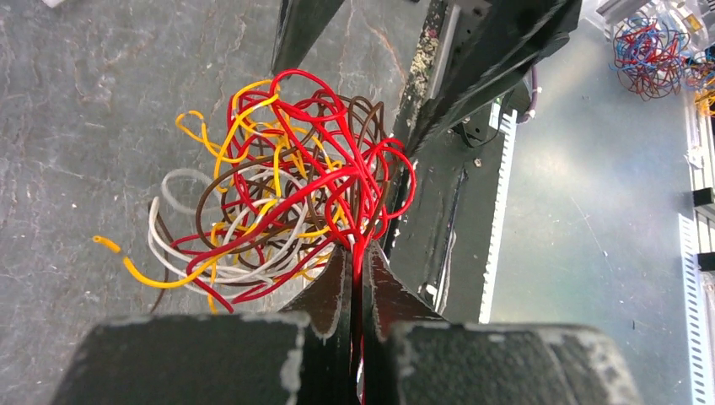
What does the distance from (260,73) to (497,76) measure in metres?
0.255

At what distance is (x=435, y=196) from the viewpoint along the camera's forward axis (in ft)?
1.285

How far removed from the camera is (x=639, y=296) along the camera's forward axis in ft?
1.573

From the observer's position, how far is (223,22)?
349mm

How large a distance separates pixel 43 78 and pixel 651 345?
702mm

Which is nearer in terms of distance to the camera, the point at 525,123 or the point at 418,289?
the point at 418,289

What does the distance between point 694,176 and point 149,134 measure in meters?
0.813

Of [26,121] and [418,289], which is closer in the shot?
[26,121]

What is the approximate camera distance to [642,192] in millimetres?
547

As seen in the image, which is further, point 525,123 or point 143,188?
point 525,123

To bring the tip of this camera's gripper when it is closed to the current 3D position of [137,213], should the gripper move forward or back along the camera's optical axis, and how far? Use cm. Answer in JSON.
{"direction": "forward", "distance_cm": 12.7}

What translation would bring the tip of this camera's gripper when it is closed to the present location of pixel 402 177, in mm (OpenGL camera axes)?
(44, 46, -233)

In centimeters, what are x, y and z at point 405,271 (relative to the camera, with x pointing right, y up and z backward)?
(4.2, -6.7, -35.4)

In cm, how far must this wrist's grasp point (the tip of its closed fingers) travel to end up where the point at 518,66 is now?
11.7

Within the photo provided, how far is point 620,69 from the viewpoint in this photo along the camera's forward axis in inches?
24.40

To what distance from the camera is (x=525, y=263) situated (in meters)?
0.416

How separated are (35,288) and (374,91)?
334 millimetres

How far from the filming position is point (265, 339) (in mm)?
32

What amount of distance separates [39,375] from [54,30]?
0.258m

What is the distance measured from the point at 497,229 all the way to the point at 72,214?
1.298 feet

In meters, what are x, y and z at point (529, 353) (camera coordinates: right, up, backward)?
(0.015, -0.013, -0.032)

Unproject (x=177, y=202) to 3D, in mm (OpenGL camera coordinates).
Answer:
(-149, 0, -289)

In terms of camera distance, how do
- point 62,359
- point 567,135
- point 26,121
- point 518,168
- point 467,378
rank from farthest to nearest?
point 567,135, point 518,168, point 26,121, point 62,359, point 467,378

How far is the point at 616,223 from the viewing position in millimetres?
502

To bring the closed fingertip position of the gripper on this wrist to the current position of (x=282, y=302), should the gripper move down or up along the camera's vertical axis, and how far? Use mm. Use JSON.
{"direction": "down", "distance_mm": 63}

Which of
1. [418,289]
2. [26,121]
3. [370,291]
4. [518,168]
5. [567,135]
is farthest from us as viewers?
[567,135]

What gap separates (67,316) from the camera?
24.4 centimetres
